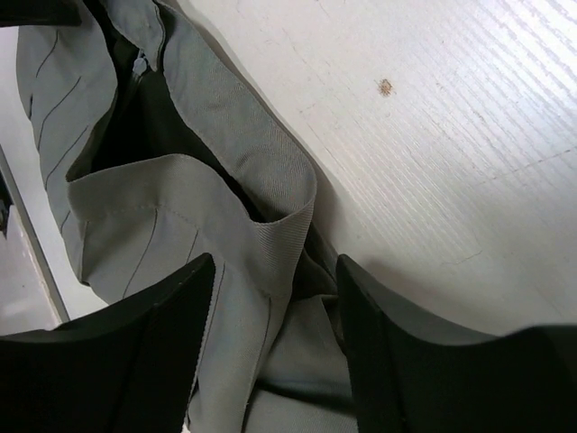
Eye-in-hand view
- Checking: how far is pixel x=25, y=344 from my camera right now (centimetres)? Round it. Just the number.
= 4
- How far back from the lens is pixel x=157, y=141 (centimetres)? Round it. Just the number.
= 23
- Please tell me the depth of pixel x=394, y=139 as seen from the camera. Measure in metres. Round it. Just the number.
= 0.15
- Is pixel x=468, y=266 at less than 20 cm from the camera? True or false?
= true
